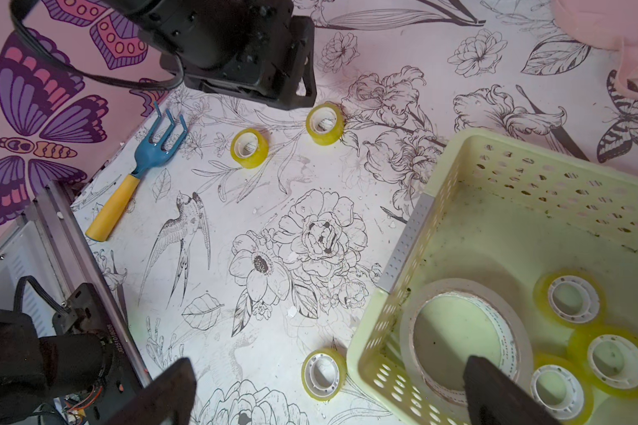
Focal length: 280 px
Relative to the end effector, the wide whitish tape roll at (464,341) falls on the right.
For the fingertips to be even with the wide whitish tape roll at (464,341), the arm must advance 12 cm.
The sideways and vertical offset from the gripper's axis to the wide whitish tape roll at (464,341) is 12 cm right and 13 cm down.
